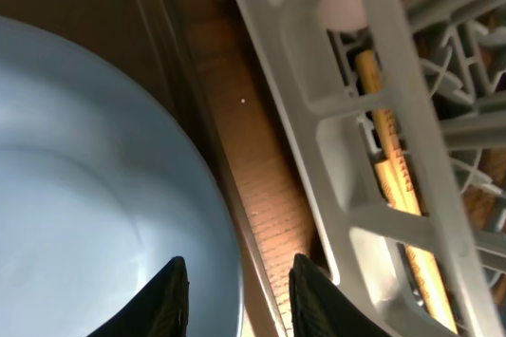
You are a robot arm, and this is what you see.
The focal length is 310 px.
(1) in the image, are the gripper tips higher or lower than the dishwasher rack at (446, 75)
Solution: Lower.
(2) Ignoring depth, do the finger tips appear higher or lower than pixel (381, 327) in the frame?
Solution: Higher.
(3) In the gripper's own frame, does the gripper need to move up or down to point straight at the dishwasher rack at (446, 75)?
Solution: Up.
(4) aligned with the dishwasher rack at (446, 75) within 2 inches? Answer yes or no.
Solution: No.
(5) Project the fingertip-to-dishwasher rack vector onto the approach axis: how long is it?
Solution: ~3.4 inches.
